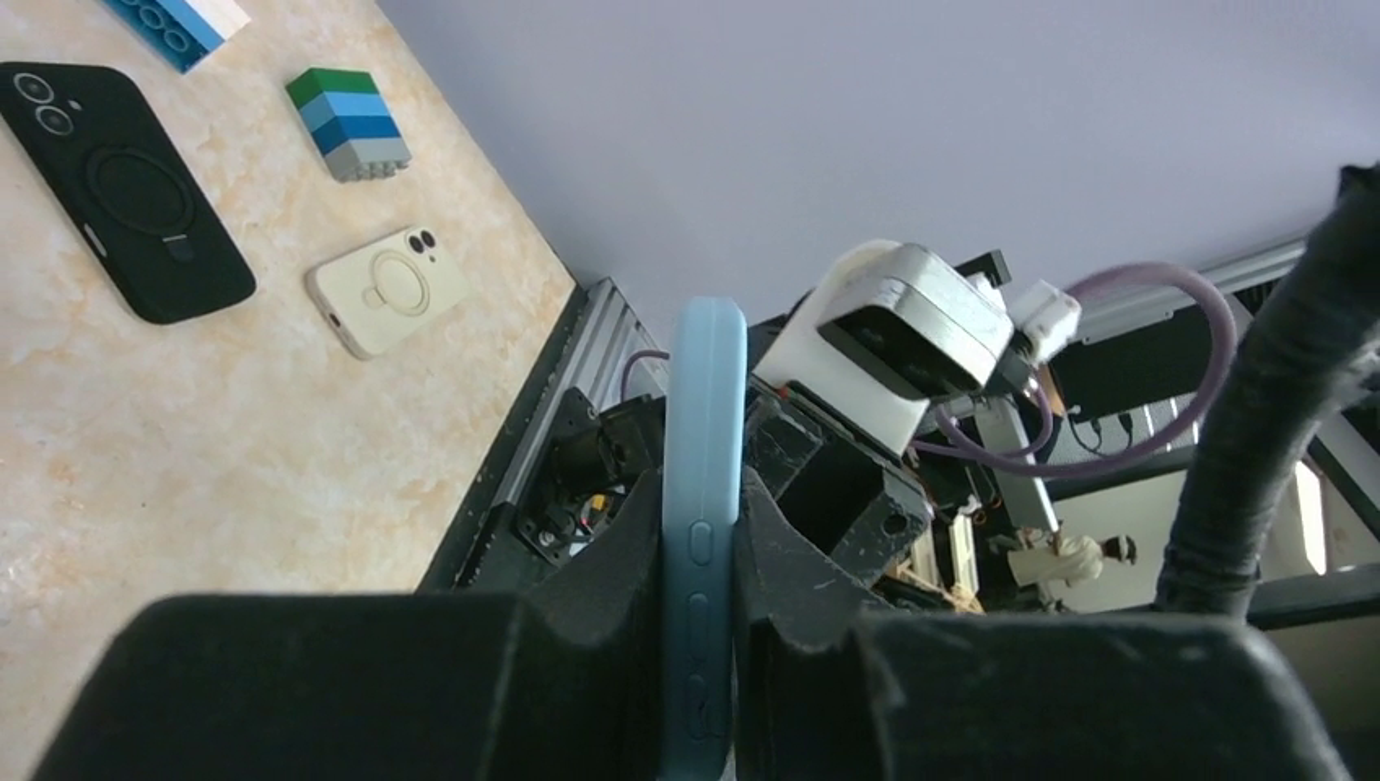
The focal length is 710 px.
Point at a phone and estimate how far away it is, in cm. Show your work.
Position in the image: (389, 285)
Edge pixels: (363, 248), (416, 330)
Size in pixels = √((416 − 363)² + (330 − 248)²) = 98 px
Actual size ≈ 7.4 cm
Distance from the camera = focal length × actual size ÷ size in pixels = 710 × 7.4 ÷ 98 = 53.6 cm
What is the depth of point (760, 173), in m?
0.80
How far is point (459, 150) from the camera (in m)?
0.72
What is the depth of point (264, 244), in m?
0.48
